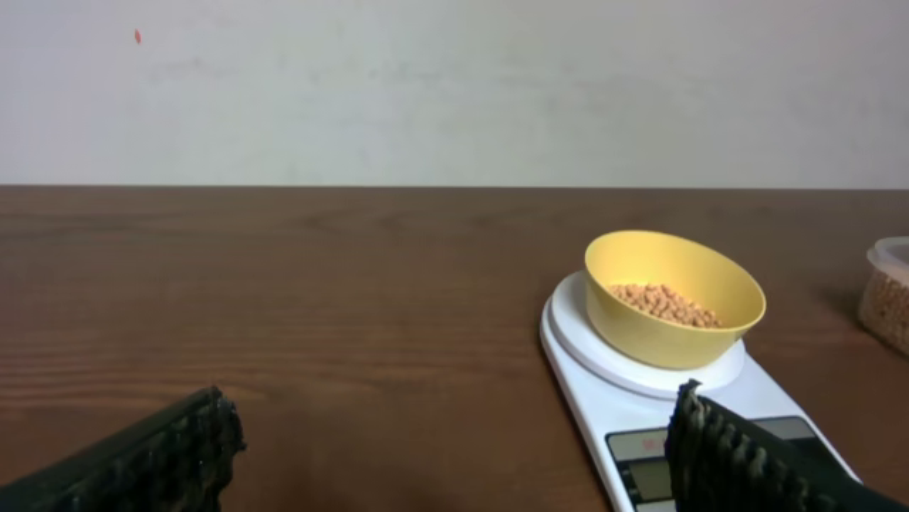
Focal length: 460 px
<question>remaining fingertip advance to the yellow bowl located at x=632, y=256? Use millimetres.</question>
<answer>257 millimetres.</answer>
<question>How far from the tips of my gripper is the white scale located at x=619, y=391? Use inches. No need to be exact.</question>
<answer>9 inches.</answer>
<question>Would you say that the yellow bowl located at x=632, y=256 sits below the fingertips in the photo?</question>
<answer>No.</answer>
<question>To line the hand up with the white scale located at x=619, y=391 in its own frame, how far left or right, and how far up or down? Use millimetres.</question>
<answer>Right 105 millimetres, down 137 millimetres.</answer>
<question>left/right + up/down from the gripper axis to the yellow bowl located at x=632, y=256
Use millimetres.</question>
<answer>Right 138 millimetres, down 88 millimetres.</answer>
